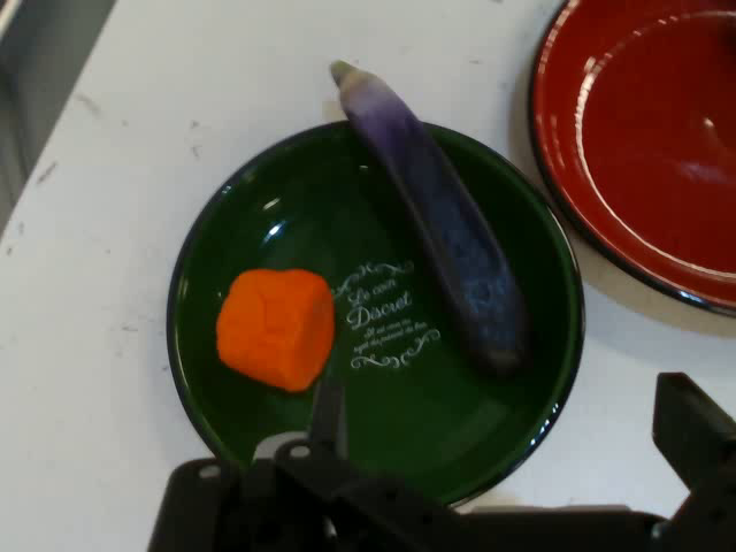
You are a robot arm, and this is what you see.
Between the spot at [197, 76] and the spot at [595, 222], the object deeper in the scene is the spot at [197, 76].
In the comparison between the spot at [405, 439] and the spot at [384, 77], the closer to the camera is the spot at [405, 439].
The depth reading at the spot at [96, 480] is 388 millimeters.
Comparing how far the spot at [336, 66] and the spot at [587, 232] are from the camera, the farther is the spot at [336, 66].
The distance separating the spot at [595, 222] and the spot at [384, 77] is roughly 169 millimeters.
